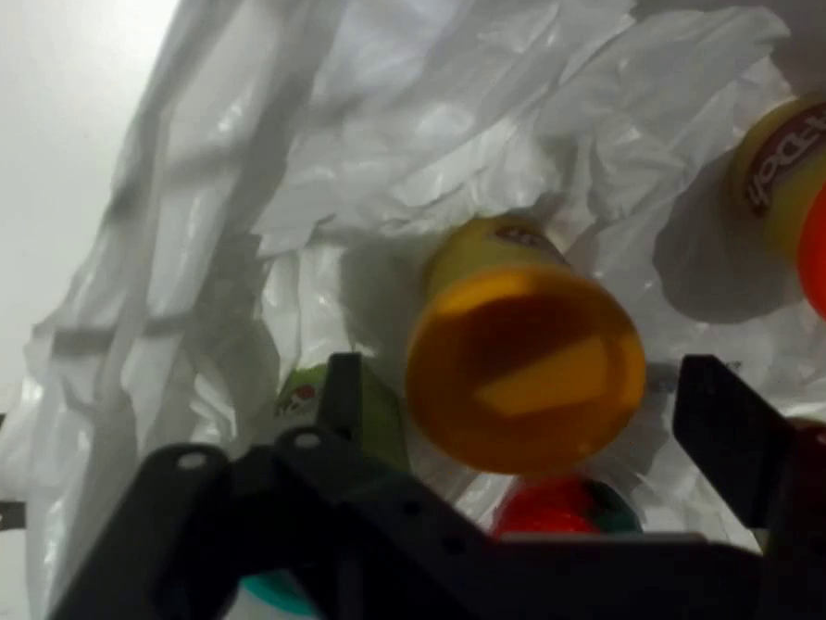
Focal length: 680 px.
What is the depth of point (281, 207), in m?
0.159
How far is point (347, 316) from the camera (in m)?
0.191
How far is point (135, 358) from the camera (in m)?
0.140
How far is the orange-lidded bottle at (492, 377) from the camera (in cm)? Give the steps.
Actual size ≈ 4.9 cm
Edges: (431, 442), (585, 279)
Apparent size = sqrt((585 - 431)^2 + (442 - 279)^2) = 224 px
Depth = focal length * actual size / apparent size = 680 * 4.9 / 224 = 14.9 cm
